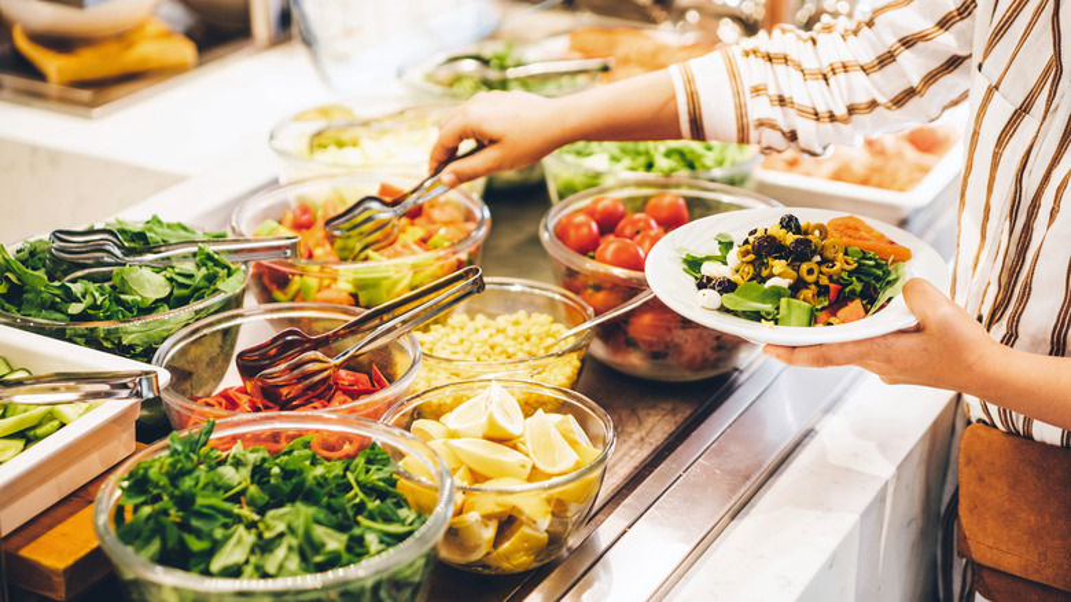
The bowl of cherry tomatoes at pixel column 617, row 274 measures 0.20 m across.
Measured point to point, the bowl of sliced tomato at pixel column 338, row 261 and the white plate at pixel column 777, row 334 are 0.43 m apart.
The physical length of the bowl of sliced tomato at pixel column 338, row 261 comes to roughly 0.24 m.
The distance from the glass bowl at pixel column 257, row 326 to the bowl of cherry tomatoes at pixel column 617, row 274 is 0.32 m.
